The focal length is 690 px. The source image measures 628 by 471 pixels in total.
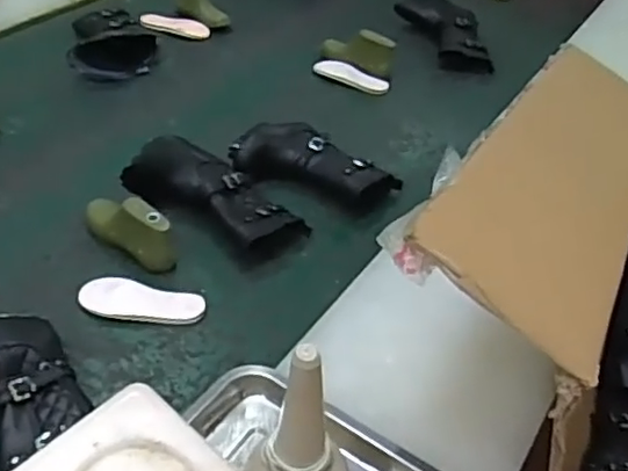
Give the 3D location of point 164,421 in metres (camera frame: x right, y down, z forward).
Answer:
(-0.096, 0.120, 0.447)

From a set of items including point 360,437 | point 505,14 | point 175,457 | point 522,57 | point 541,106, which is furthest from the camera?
point 505,14

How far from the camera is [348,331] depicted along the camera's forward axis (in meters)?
0.765

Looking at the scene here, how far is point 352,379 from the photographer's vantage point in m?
0.726

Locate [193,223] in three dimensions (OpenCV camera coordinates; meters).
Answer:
(-0.159, -0.016, 0.910)

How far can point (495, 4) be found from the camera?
5.345 ft

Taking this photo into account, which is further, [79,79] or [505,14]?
[505,14]

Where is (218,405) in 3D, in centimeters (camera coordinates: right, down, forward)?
(-8.9, 15.8, 64.8)

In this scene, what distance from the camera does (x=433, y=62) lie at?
132.8 centimetres

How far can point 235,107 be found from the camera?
117.3 centimetres

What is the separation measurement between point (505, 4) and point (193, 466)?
1.468m

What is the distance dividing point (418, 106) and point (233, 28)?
0.431m

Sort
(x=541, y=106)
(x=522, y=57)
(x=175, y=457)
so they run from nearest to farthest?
(x=175, y=457)
(x=541, y=106)
(x=522, y=57)

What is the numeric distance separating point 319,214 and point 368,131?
0.247 m

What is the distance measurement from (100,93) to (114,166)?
0.212 meters

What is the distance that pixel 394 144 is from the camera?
1.087 meters

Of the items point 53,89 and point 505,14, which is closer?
point 53,89

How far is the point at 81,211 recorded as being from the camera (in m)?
0.914

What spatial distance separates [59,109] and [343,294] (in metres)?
0.600

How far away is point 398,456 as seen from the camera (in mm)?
627

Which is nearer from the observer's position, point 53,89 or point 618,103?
point 618,103

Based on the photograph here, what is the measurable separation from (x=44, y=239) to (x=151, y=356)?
9.31 inches

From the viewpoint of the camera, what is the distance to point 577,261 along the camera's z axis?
630mm
